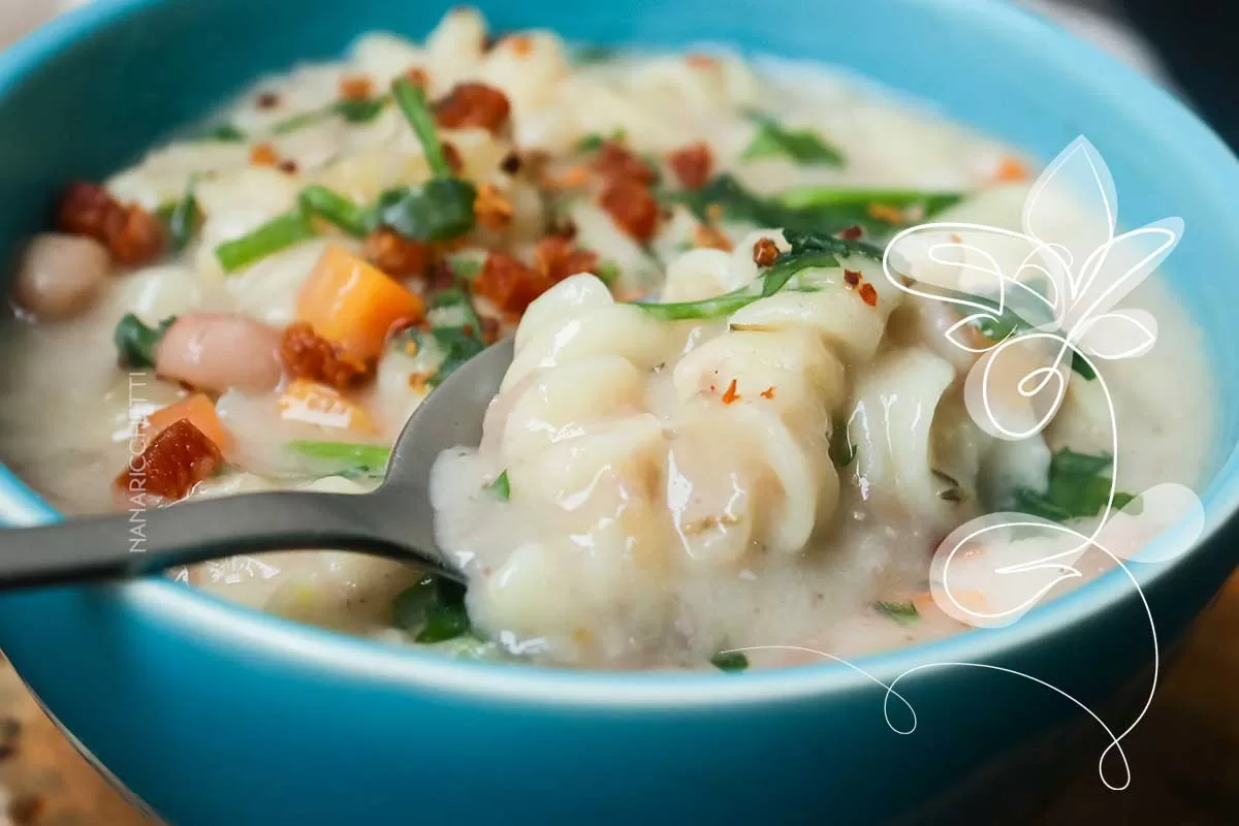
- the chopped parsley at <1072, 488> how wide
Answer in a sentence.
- The physical width of the chopped parsley at <1072, 488> comes out to 0.7 centimeters.
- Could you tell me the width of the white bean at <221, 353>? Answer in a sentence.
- The estimated width of the white bean at <221, 353> is 0.9 centimeters.
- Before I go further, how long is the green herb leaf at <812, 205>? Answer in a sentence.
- In real life, the green herb leaf at <812, 205> is about 3.8 centimeters long.
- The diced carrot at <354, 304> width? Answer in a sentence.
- To fit around the diced carrot at <354, 304>, the fingers should spread 1.4 centimeters.
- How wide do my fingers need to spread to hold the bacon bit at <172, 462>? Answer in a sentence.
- The estimated width of the bacon bit at <172, 462> is 0.7 centimeters.
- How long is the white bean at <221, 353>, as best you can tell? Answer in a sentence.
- The longest measurement of the white bean at <221, 353> is around 1.4 centimeters.
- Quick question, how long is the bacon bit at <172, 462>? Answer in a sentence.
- Physically, the bacon bit at <172, 462> is about 1.1 centimeters in length.
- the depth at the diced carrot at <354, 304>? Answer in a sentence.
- Judging by eye, the diced carrot at <354, 304> is 21.4 centimeters from the camera.
